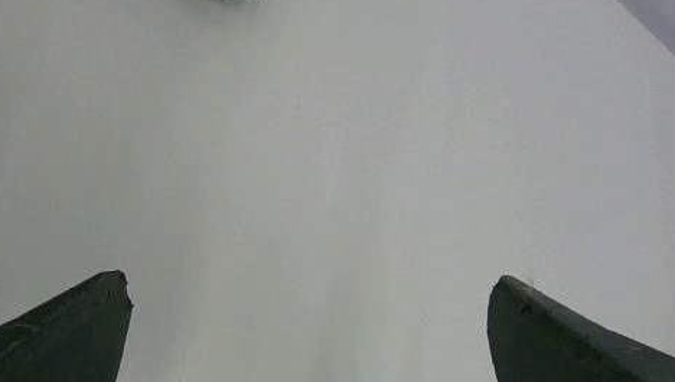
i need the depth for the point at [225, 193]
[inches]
13.7 in
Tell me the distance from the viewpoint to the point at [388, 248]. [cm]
41.0 cm
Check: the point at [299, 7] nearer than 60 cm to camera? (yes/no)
yes
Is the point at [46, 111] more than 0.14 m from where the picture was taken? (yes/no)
yes
